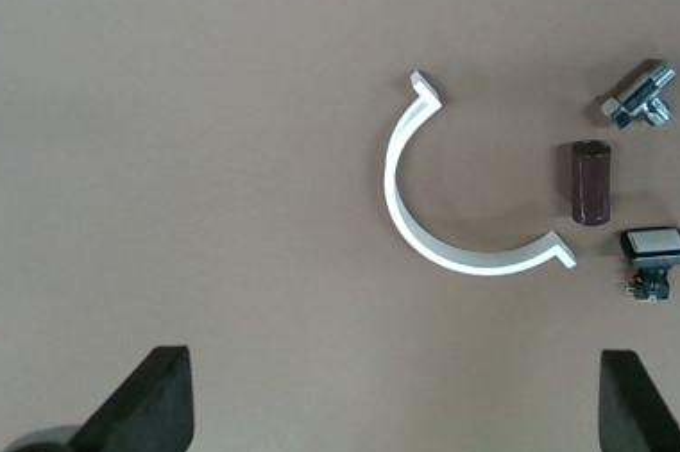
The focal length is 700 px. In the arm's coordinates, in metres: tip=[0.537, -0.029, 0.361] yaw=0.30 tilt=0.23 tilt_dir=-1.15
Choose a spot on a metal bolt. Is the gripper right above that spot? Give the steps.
Metal bolt: at (645, 97)
Where the gripper would land: (409, 58)
Offset right in the image ≈ 0.173 m
Offset up in the image ≈ -0.030 m
Image right, in the arm's axes = (cos(yaw), sin(yaw)) = (cos(0.30), sin(0.30)) = (0.955, 0.296)
Image up, in the arm's axes = (-sin(yaw), cos(yaw)) = (-0.296, 0.955)
Move = offset right · image right + offset up · image up = 0.173 · (0.955, 0.296) + (-0.030) · (-0.296, 0.955) = (0.174, 0.023) m
Target = tip + move = (0.537, -0.029) + (0.174, 0.023) = (0.711, -0.006) m
Length of the move = √(0.174² + 0.023²) = 0.176 m
Lined up (within 0.02 m)? 0.176 ≥ 0.02, so no
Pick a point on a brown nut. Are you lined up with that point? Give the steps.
Brown nut: at (589, 183)
Where the gripper would land: (409, 58)
Offset right in the image ≈ 0.134 m
Offset up in the image ≈ -0.097 m
Image right, in the arm's axes = (cos(yaw), sin(yaw)) = (cos(0.30), sin(0.30)) = (0.955, 0.296)
Image up, in the arm's axes = (-sin(yaw), cos(yaw)) = (-0.296, 0.955)
Move = offset right · image right + offset up · image up = 0.134 · (0.955, 0.296) + (-0.097) · (-0.296, 0.955) = (0.157, -0.053) m
Target = tip + move = (0.537, -0.029) + (0.157, -0.053) = (0.694, -0.082) m
Length of the move = √(0.157² + (-0.053)²) = 0.166 m
Lined up (within 0.02 m)? 0.166 ≥ 0.02, so no
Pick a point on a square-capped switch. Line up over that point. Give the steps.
Square-capped switch: at (655, 256)
Where the gripper would land: (409, 58)
Offset right in the image ≈ 0.188 m
Offset up in the image ≈ -0.160 m
Image right, in the arm's axes = (cos(yaw), sin(yaw)) = (cos(0.30), sin(0.30)) = (0.955, 0.296)
Image up, in the arm's axes = (-sin(yaw), cos(yaw)) = (-0.296, 0.955)
Move = offset right · image right + offset up · image up = 0.188 · (0.955, 0.296) + (-0.160) · (-0.296, 0.955) = (0.227, -0.097) m
Target = tip + move = (0.537, -0.029) + (0.227, -0.097) = (0.764, -0.126) m
Length of the move = √(0.227² + (-0.097)²) = 0.247 m
Lined up to begin with (within 0.02 m)? 0.247 ≥ 0.02, so no
